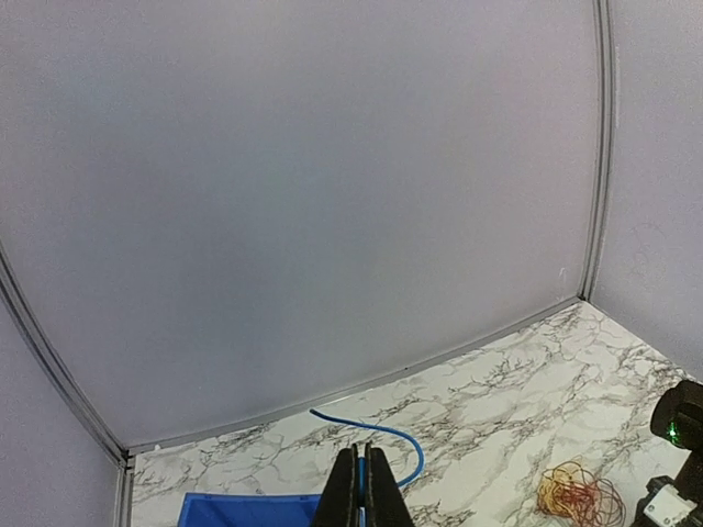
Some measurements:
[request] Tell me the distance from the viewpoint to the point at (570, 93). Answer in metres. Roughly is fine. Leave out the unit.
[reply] 0.62
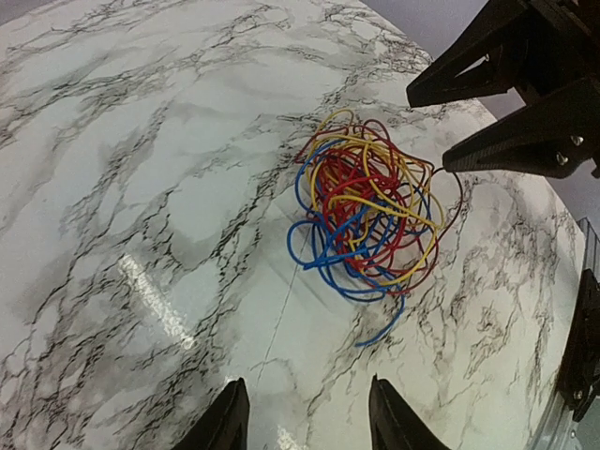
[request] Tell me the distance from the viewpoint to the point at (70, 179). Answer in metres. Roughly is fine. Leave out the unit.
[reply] 0.17
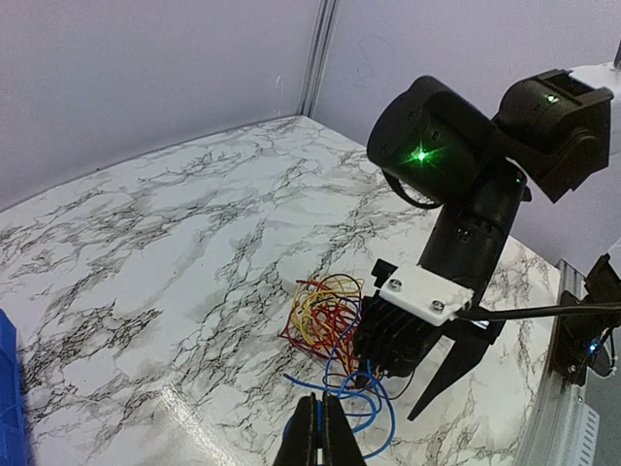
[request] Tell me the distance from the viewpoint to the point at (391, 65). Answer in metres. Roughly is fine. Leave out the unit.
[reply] 0.65
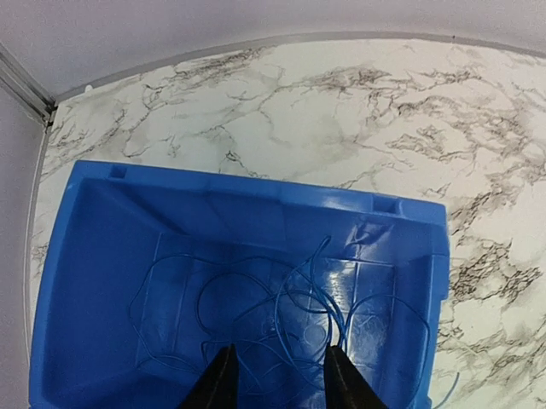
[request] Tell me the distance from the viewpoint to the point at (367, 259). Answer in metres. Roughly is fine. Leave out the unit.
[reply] 0.21
